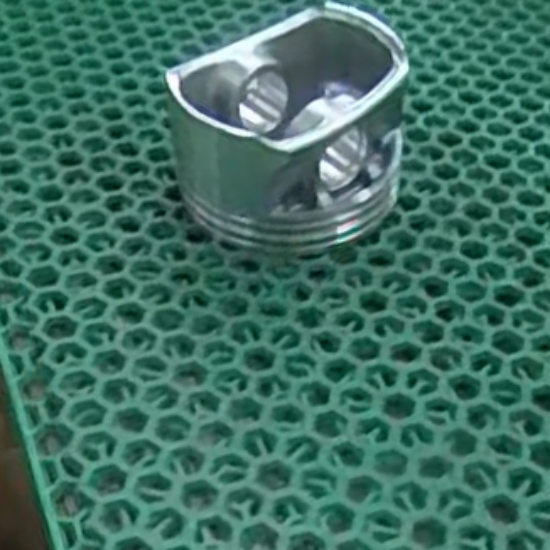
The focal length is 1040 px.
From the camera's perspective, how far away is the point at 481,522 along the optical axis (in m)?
0.265

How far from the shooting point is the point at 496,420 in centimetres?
29.0

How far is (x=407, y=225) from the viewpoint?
0.350 m

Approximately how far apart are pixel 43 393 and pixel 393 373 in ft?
0.330

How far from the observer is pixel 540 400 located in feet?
0.972

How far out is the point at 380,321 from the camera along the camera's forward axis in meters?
0.318

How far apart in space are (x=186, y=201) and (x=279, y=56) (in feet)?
0.188

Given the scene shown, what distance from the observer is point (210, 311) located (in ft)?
1.054

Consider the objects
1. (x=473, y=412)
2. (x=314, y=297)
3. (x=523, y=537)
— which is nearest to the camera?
(x=523, y=537)

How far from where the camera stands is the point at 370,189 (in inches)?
13.24

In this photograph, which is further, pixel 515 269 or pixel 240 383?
pixel 515 269

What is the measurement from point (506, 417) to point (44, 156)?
0.617ft

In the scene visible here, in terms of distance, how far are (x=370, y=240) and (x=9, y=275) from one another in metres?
0.116

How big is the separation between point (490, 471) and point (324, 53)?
15.7 cm

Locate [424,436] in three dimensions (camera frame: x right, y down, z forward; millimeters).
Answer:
(41, 45, 286)

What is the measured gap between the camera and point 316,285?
0.331 meters

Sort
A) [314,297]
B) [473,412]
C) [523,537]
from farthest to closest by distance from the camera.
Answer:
[314,297]
[473,412]
[523,537]

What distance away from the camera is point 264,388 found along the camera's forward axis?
297mm

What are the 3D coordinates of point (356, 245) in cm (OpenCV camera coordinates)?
(2.7, -1.0, 34.1)

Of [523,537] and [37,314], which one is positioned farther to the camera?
[37,314]

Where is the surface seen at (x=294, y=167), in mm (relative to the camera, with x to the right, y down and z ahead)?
(6, -33, 327)

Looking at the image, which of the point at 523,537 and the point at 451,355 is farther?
the point at 451,355
